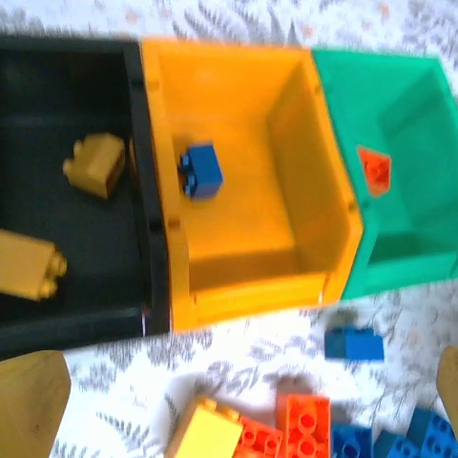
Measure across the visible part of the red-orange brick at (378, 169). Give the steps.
Actual size ~ 3.8 cm
Opposite edges: (373, 151), (384, 192)
Size in the image = sqrt((384 - 373)**2 + (192 - 151)**2) = 42 px
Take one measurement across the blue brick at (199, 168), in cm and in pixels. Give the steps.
Actual size ~ 4.0 cm
Opposite edges: (195, 144), (205, 197)
Size in the image = sqrt((205 - 195)**2 + (197 - 144)**2) = 54 px
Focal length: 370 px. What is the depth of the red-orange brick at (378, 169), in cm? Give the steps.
Depth = focal length * actual size / size in the image = 370 * 3.8 / 42 = 33.5 cm
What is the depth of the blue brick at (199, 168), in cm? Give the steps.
Depth = focal length * actual size / size in the image = 370 * 4.0 / 54 = 27.4 cm
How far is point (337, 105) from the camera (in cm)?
25.8
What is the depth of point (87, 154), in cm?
24.8
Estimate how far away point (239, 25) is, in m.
0.358
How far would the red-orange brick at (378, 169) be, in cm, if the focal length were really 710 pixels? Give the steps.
Depth = focal length * actual size / size in the image = 710 * 3.8 / 42 = 64.2 cm
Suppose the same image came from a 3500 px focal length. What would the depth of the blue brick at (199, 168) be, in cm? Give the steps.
Depth = focal length * actual size / size in the image = 3500 * 4.0 / 54 = 259.3 cm
